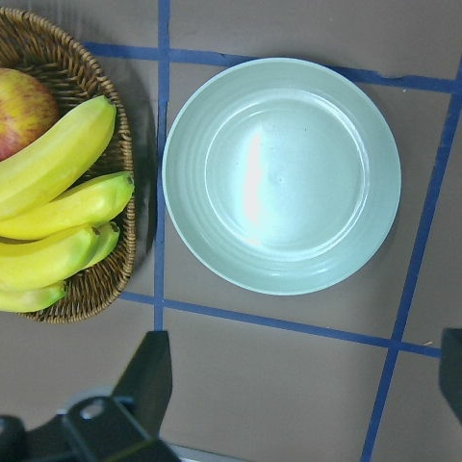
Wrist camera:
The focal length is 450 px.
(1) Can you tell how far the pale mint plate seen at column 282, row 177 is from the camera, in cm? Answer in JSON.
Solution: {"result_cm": 38.3}
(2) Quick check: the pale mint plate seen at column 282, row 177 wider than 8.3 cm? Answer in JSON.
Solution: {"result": true}
